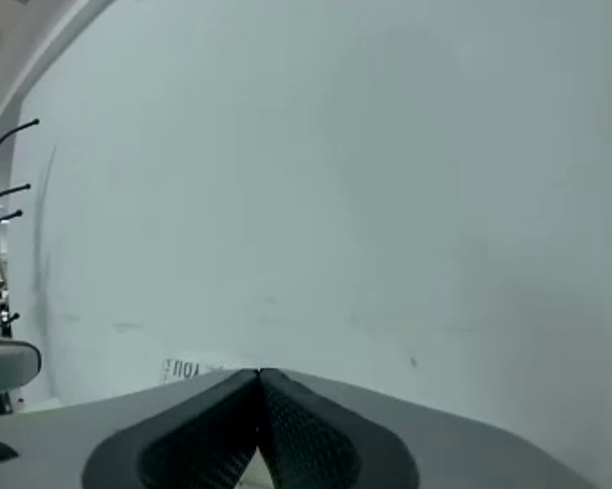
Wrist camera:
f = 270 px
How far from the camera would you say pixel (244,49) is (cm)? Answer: I'd estimate 44.0 cm.
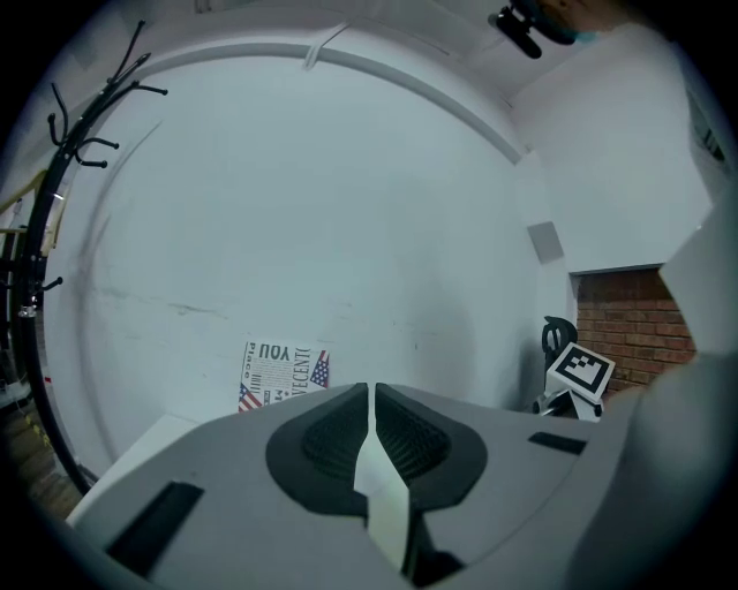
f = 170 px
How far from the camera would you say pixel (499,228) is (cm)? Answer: I'd estimate 63.2 cm.
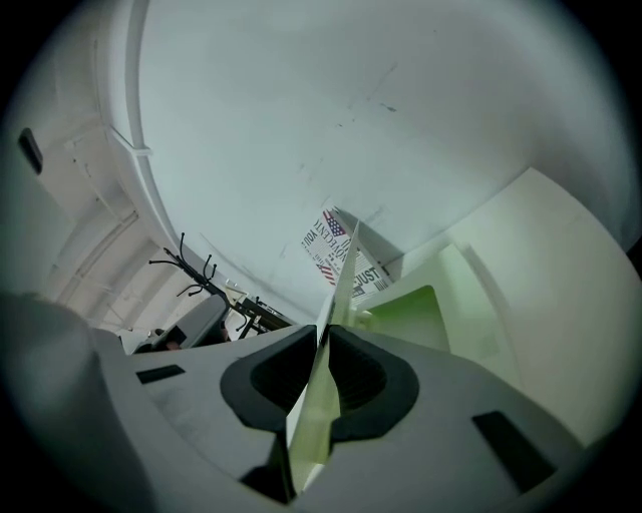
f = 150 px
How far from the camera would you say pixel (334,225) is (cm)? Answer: I'd estimate 35.4 cm.
